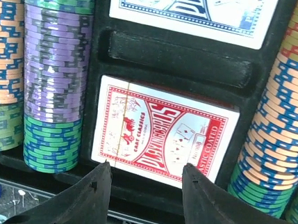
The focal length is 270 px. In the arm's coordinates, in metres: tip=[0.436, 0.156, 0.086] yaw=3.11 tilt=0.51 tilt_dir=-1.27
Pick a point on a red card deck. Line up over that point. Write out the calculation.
Red card deck: pixel (165, 133)
Where the gripper would land: (157, 140)
Offset right in the picture ≈ 0.006 m
Offset up in the picture ≈ 0.005 m
Picture right, in the arm's axes = (cos(yaw), sin(yaw)) = (cos(3.11), sin(3.11)) = (-1.000, 0.032)
Picture up, in the arm's axes = (-sin(yaw), cos(yaw)) = (-0.032, -1.000)
Move = offset right × picture right + offset up × picture up = 0.006 × (-1.000, 0.032) + 0.005 × (-0.032, -1.000) = (-0.006, -0.005) m
New position = tip + move = (0.436, 0.156) + (-0.006, -0.005) = (0.430, 0.151) m
Distance to move = √((-0.006)² + (-0.005)²) = 0.008 m
Lined up already (within 0.02 m)? 0.008 < 0.02, so yes
